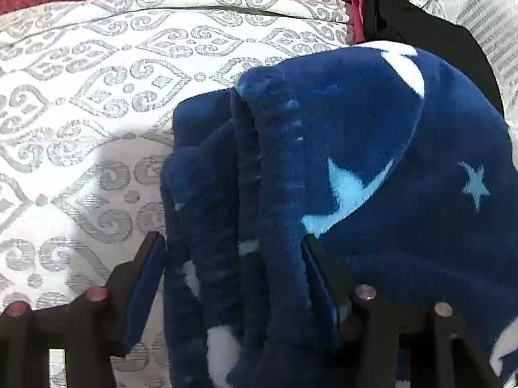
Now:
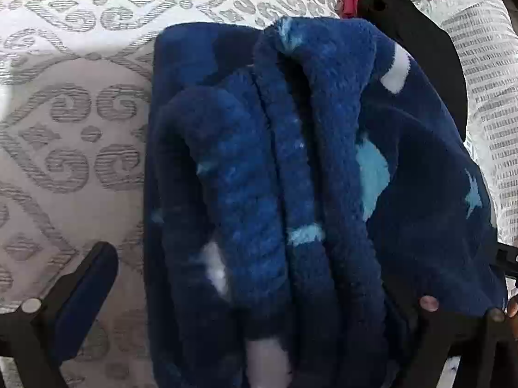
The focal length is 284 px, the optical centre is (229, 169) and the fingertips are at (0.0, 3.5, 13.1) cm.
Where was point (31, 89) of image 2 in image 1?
[82, 167]
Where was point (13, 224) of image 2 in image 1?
[73, 266]
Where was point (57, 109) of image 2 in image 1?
[104, 181]
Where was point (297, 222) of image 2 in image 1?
[244, 237]
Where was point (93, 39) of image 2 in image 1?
[128, 121]
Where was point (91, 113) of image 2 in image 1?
[131, 181]
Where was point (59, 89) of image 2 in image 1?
[104, 165]
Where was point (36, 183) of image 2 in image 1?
[91, 236]
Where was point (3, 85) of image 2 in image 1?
[60, 167]
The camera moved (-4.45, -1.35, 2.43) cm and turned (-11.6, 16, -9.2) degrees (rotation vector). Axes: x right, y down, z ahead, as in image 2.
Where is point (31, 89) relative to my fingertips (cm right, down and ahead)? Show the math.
In image 1: (82, 167)
Lens distortion: too large to triangulate
Depth by eye ≈ 13.4 cm
Right of the camera ≈ -11.8 cm
Down from the camera ≈ -4.8 cm
Offset = (right, down, depth) - fingertips = (-11.8, -4.8, 13.4) - (0.0, 3.5, 13.1) = (-11.8, -8.3, 0.3) cm
Between the fingers? no
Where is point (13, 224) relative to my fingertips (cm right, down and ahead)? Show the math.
In image 1: (73, 266)
Lens distortion: too large to triangulate
Depth by eye ≈ 11.4 cm
Right of the camera ≈ -11.3 cm
Down from the camera ≈ 2.9 cm
Offset = (right, down, depth) - fingertips = (-11.3, 2.9, 11.4) - (0.0, 3.5, 13.1) = (-11.3, -0.6, -1.7) cm
Between the fingers? no
